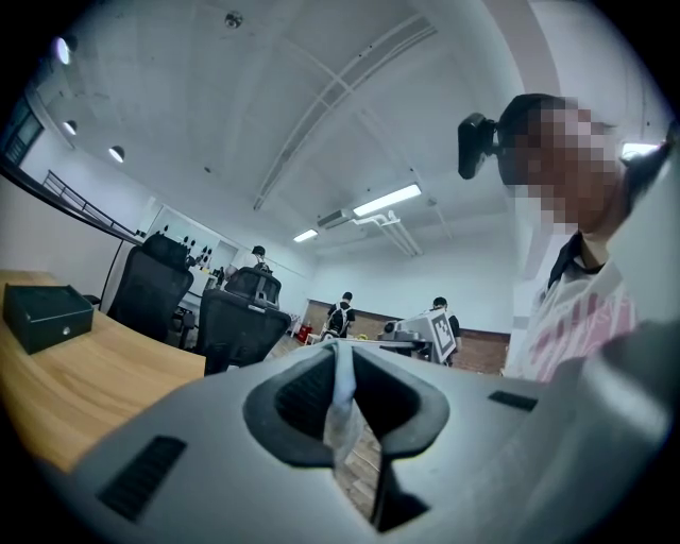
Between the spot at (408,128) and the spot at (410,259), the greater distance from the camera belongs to the spot at (410,259).
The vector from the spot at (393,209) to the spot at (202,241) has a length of 5.7m.
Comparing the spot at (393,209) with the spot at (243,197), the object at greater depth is the spot at (243,197).
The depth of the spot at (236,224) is 4.2m.
